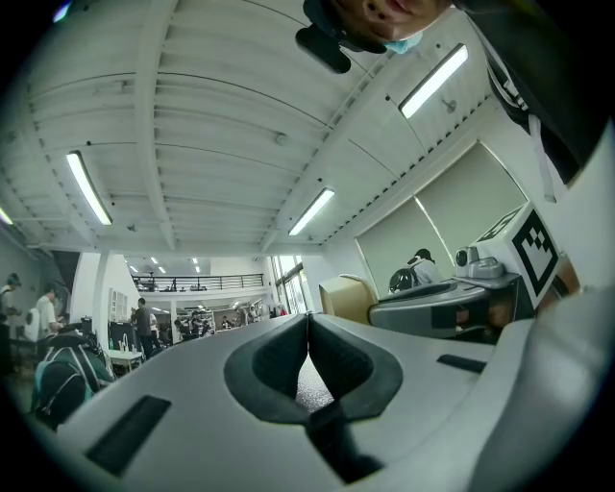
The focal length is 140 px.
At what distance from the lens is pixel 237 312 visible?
4555 millimetres

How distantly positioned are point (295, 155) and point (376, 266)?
11.076ft

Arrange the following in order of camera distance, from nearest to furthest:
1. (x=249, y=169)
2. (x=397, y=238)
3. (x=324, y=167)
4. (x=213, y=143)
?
(x=213, y=143) < (x=249, y=169) < (x=324, y=167) < (x=397, y=238)

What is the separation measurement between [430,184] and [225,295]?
6649mm

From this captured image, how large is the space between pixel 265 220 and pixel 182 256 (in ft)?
7.468

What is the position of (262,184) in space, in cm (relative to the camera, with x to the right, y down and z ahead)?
(-77.8, -101.8, 235.5)

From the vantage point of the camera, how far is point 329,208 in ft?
11.375

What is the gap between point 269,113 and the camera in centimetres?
136.3

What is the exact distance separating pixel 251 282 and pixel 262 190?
3.535m

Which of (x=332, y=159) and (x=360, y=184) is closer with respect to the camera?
(x=332, y=159)

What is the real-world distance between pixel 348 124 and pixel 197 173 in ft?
7.355

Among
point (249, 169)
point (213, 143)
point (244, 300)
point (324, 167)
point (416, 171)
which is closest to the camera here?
point (213, 143)

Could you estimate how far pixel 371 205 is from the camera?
12.080 ft

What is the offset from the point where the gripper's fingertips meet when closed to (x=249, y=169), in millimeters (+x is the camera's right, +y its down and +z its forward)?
(-903, -1192, 1889)

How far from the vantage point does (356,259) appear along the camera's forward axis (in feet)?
13.408

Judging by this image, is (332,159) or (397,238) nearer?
(332,159)

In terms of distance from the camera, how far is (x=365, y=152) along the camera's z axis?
2.237 meters

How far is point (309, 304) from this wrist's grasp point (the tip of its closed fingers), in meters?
5.501

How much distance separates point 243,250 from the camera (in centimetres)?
376.1

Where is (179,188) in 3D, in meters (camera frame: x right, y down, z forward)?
(-2.045, -0.874, 1.780)

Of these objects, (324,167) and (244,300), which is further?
(244,300)

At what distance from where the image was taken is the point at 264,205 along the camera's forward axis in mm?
2812

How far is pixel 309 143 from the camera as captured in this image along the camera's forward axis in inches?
74.57

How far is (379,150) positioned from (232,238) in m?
3.844

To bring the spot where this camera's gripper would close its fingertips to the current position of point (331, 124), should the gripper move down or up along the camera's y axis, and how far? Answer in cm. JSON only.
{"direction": "up", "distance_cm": 172.3}

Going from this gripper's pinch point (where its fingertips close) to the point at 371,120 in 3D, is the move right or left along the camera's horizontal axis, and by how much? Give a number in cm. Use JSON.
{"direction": "right", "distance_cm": 95.3}

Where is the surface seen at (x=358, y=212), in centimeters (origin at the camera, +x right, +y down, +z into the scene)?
(148.0, -89.1, 401.3)
